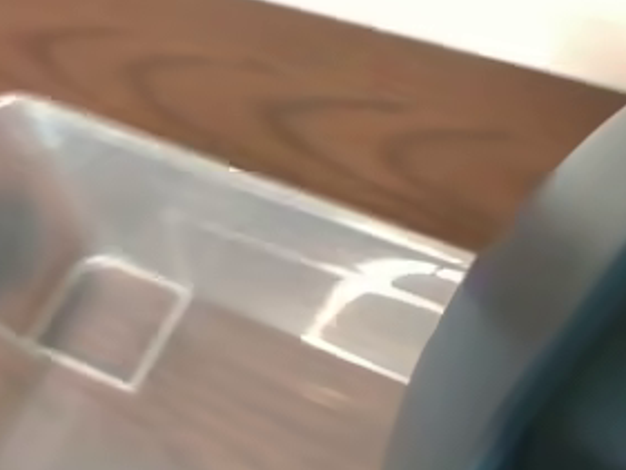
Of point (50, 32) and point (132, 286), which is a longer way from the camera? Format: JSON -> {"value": "point (50, 32)"}
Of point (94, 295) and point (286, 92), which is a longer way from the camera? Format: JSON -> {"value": "point (286, 92)"}
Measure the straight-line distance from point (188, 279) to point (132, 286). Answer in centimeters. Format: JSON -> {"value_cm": 3.6}
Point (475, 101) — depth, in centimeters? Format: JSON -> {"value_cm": 50.8}
